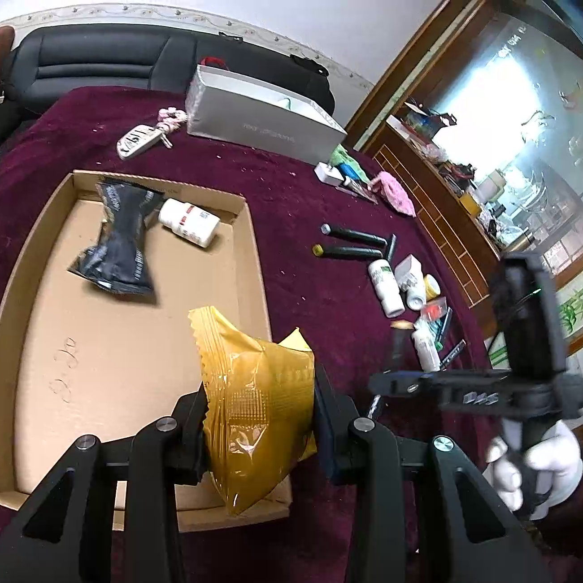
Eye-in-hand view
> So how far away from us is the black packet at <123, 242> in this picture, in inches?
7.9
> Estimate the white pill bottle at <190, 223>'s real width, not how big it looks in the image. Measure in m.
0.035
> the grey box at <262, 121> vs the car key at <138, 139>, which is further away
grey box
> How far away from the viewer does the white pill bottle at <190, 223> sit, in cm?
25.3
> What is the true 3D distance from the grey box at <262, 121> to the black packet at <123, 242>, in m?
0.345
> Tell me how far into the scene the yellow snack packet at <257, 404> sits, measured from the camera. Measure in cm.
7.2
